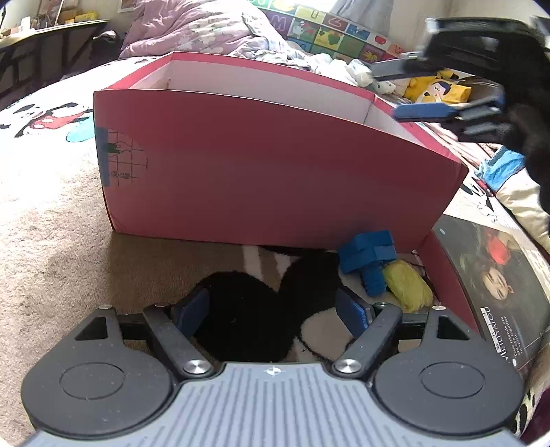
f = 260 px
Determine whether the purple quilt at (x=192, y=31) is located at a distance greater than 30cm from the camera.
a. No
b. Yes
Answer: b
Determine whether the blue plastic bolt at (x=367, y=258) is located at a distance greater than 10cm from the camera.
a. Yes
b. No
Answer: a
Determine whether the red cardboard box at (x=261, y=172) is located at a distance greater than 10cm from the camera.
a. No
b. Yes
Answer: b
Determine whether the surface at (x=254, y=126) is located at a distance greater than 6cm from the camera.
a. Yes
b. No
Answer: a
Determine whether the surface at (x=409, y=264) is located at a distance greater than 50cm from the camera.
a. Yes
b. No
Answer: b
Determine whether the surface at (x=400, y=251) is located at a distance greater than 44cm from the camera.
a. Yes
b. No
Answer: b
